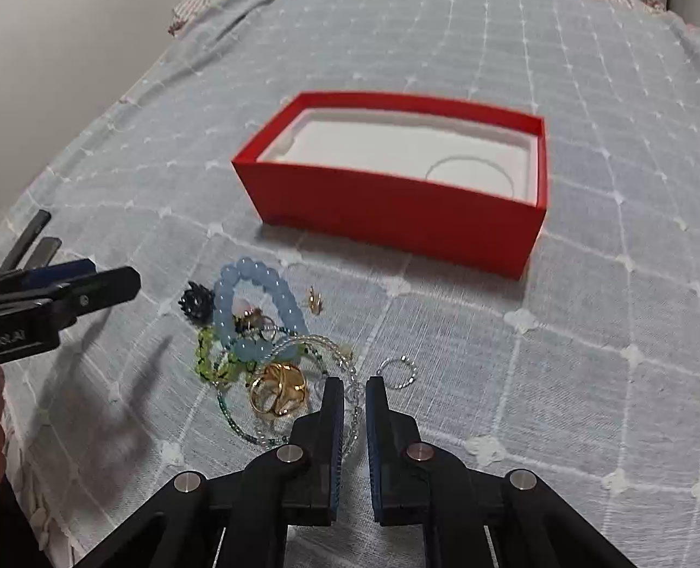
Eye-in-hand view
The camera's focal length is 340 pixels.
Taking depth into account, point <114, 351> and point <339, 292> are 16.4 cm apart.
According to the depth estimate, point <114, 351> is 18.8 cm from the camera.
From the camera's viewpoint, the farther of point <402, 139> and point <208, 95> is point <208, 95>.
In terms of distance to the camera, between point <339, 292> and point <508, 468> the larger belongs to point <339, 292>.
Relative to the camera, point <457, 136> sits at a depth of 19.2 cm.
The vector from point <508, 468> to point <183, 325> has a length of 19.5 cm.
